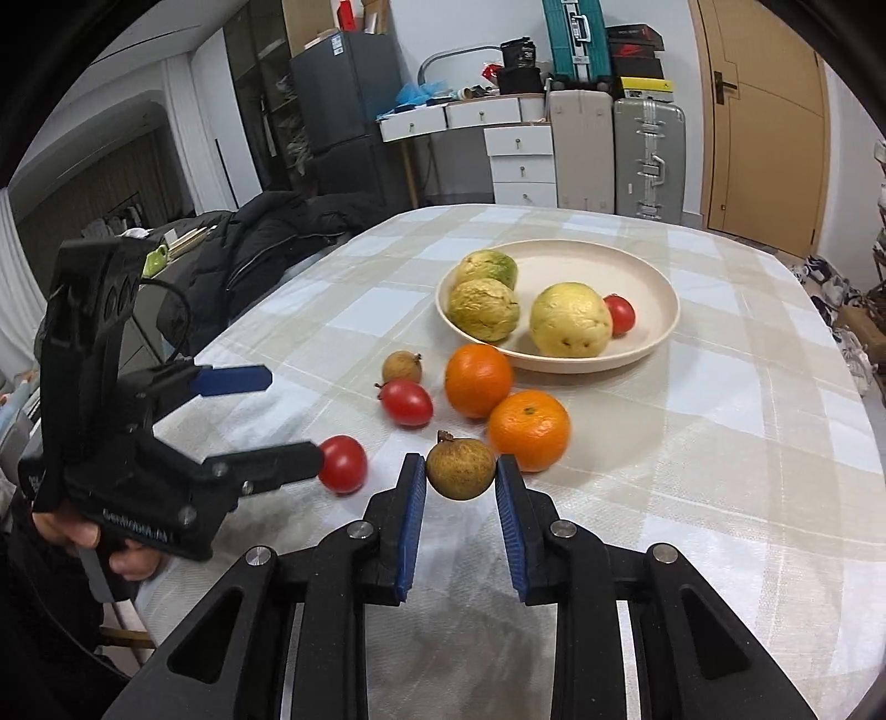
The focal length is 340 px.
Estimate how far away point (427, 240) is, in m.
0.427
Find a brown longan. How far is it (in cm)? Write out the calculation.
Position in the image: (401, 366)
Edges: (381, 367), (422, 366)
Size in the image = sqrt((422 - 381)^2 + (367 - 366)^2) = 41 px
Physical size: about 2.6 cm
Depth = focal length * physical size / size in the image = 340 * 2.6 / 41 = 21.6 cm
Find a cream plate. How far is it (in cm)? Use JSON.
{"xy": [653, 288], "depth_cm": 25.1}
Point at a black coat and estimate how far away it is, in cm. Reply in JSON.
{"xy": [266, 243], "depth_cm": 62.0}
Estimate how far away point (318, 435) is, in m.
0.208
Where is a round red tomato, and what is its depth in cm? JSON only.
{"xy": [343, 462], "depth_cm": 16.1}
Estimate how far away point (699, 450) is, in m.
0.155
